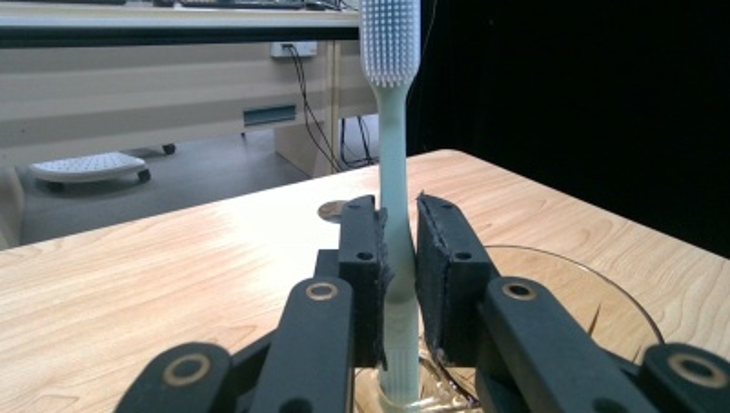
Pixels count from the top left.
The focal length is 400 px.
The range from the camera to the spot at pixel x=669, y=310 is 11.4 inches.
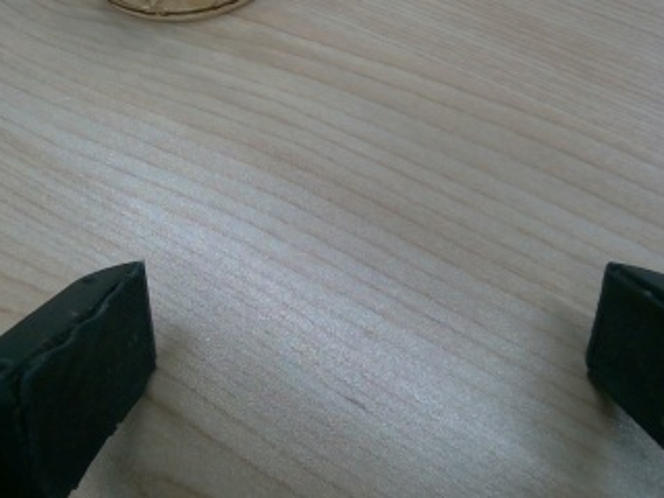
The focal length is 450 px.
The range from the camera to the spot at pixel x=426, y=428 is 3.5 inches.
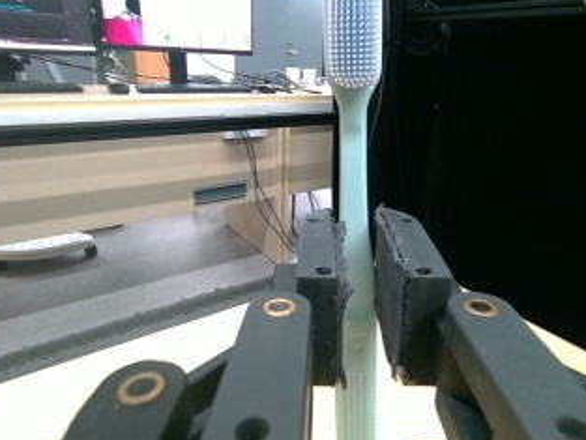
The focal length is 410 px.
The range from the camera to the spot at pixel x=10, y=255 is 70.5 inches.
